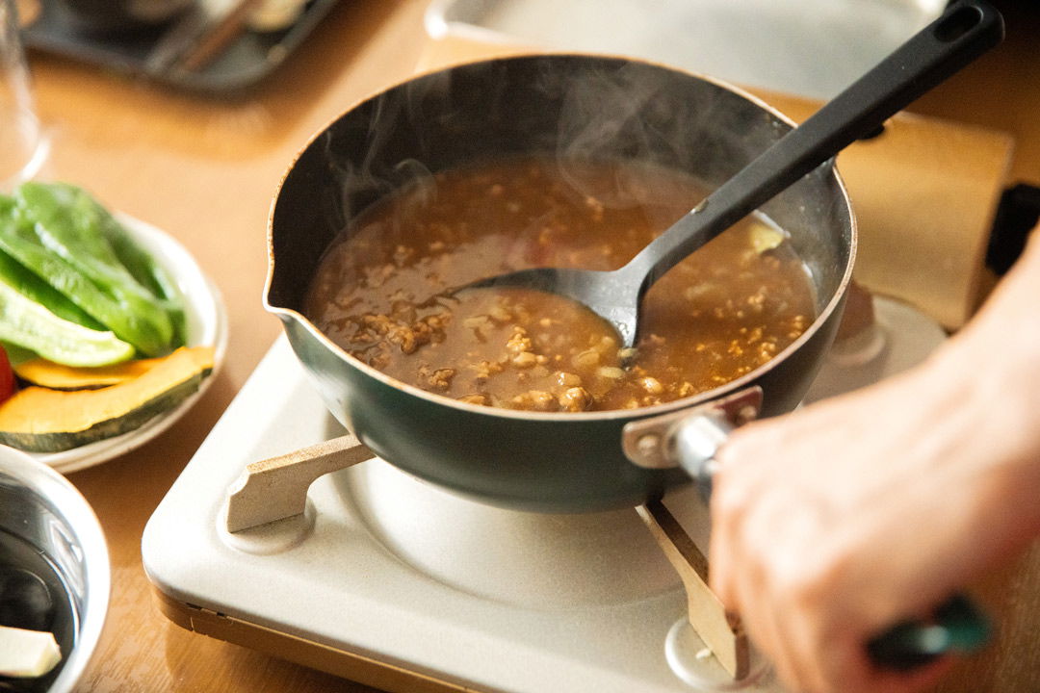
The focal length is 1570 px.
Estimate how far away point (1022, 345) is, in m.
0.390
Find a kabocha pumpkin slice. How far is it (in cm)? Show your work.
Position in the image: (83, 374)
Edge pixels: (18, 376), (208, 347)
Size in the image = sqrt((208 - 18)**2 + (376 - 347)**2) = 192 px
Physical size ~ 7.1 cm
Depth = focal length * physical size / size in the image = 1570 * 7.1 / 192 = 58.1 cm
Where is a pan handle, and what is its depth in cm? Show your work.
Position in the image: (700, 463)
Edge pixels: (653, 417), (975, 651)
Size in the image = sqrt((975 - 653)**2 + (651 - 417)**2) = 398 px
Physical size ~ 11.1 cm
Depth = focal length * physical size / size in the image = 1570 * 11.1 / 398 = 43.8 cm
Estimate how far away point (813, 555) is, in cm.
39.1
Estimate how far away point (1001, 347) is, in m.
0.392
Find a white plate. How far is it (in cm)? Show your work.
Position in the image: (197, 335)
Edge pixels: (98, 463), (194, 258)
Size in the image = sqrt((194 - 98)**2 + (463 - 258)**2) = 226 px
Physical size ~ 8.9 cm
Depth = focal length * physical size / size in the image = 1570 * 8.9 / 226 = 61.8 cm
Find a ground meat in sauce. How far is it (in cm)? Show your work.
Position in the image: (537, 325)
Edge pixels: (317, 279), (813, 300)
Size in the image = sqrt((813 - 317)**2 + (300 - 279)**2) = 496 px
Physical size ~ 18.0 cm
Depth = focal length * physical size / size in the image = 1570 * 18.0 / 496 = 57.0 cm
